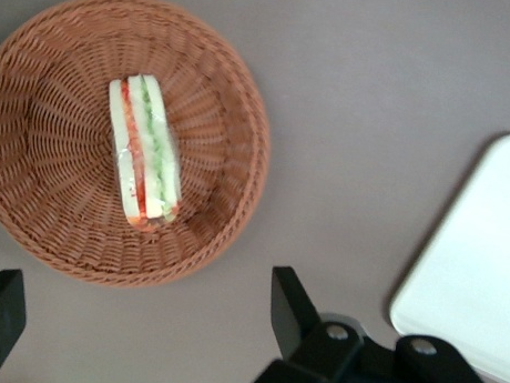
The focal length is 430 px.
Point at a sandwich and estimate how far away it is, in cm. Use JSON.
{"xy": [144, 152], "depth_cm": 39.6}
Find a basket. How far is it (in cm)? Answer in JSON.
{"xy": [46, 193], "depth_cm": 47.4}
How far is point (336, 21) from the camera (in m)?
0.44
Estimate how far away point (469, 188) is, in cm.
47.0
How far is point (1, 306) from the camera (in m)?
0.14
